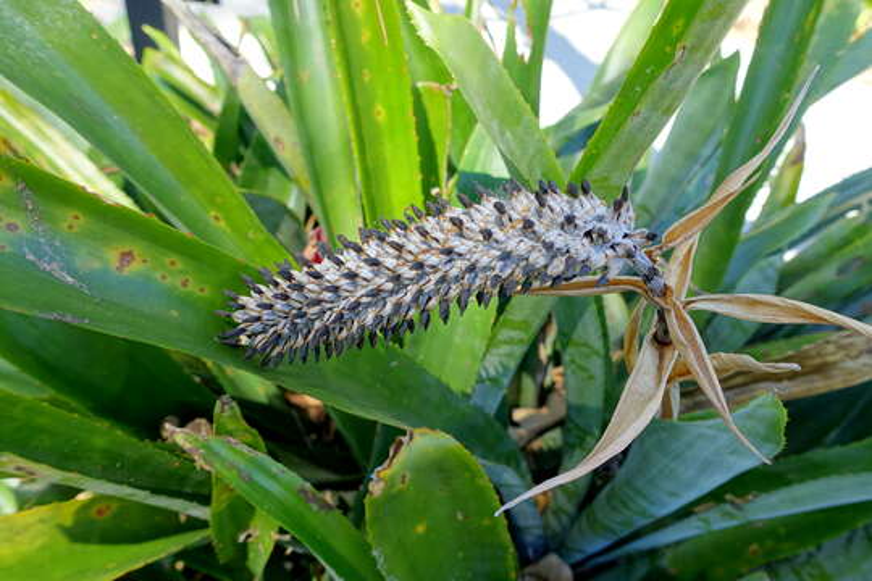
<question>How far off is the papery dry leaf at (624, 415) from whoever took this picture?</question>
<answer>34.2 cm</answer>
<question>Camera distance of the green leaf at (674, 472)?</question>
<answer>40.8 cm</answer>
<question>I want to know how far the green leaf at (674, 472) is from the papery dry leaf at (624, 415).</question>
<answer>8.1 cm</answer>
